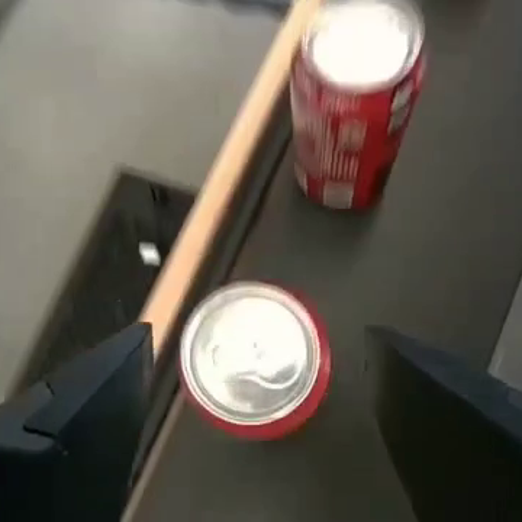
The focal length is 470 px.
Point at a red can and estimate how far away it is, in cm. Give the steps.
Position in the image: (255, 360)
Endpoints: (200, 305), (310, 415)
Size in the image = sqrt((310 - 200)^2 + (415 - 305)^2) = 156 px
Actual size ≈ 6.6 cm
Distance from the camera = focal length * actual size / size in the image = 470 * 6.6 / 156 = 19.9 cm
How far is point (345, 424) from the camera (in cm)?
27.9
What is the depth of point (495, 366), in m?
0.273
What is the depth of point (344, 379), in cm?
28.7
